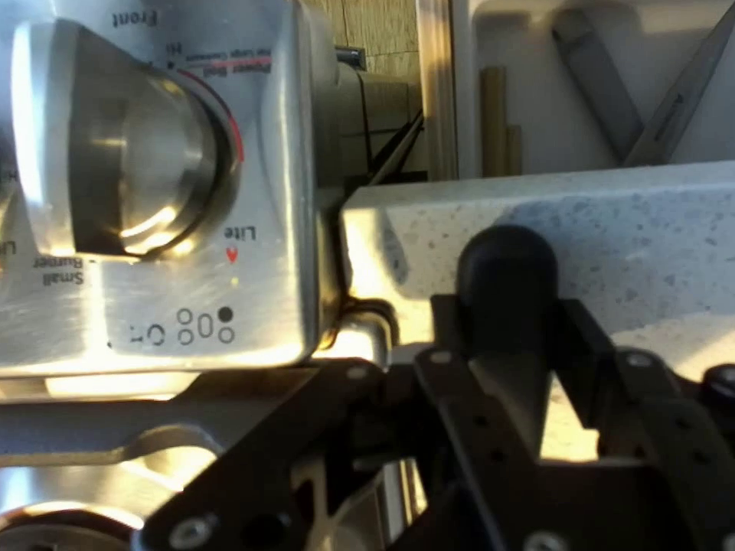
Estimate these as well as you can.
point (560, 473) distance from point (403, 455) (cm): 4
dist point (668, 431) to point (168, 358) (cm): 13
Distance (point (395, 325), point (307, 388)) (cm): 7
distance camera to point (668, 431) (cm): 9
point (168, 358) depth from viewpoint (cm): 16
